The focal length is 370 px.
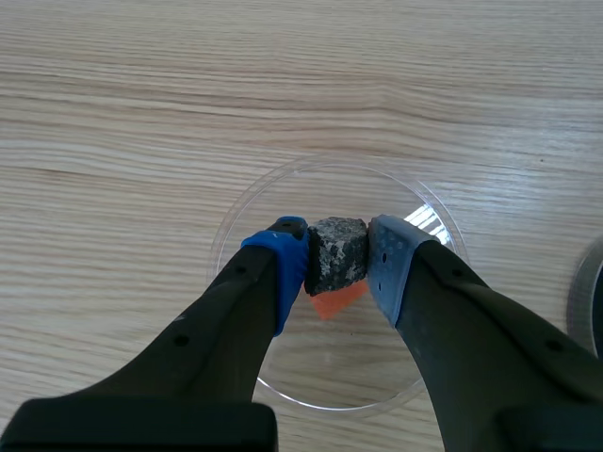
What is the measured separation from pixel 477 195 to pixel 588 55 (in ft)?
0.260

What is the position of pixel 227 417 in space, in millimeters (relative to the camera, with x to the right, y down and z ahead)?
(-11, 26, 51)

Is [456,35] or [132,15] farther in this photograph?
[132,15]

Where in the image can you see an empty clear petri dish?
[248, 201]

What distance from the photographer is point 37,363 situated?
0.147m

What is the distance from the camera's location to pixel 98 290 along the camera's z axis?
0.499 feet

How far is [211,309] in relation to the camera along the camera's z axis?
0.086m

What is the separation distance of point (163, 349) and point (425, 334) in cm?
7.2

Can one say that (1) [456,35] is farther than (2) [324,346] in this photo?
Yes

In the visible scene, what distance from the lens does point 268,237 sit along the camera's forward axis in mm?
119

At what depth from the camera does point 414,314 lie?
0.115 meters

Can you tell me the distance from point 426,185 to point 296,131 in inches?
2.32

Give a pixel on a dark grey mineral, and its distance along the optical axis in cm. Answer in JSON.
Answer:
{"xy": [337, 253], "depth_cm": 13.6}

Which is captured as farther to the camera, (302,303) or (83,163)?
(83,163)

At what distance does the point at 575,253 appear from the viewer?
13.7 cm

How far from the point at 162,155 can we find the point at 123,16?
0.081m

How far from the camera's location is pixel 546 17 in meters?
0.160

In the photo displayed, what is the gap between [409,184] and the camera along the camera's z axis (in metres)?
0.150

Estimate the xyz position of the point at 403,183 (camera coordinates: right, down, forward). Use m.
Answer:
(0.040, -0.020, 0.150)
